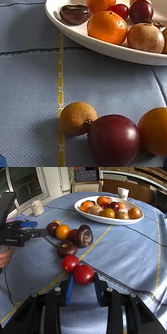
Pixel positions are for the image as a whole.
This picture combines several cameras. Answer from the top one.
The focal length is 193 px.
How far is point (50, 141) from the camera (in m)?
0.154
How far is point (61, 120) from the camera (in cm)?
15.3
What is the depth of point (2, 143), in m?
0.149
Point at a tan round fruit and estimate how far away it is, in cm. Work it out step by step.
Pixel: (78, 117)
Endpoints: (66, 134), (87, 103)
Span in the image = sqrt((87 - 66)^2 + (134 - 103)^2) = 37 px
Actual span: about 3.0 cm
Distance from the camera = focal length * actual span / span in the image = 193 * 3.0 / 37 = 15.6 cm
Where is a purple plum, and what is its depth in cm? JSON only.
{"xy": [114, 141], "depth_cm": 12.5}
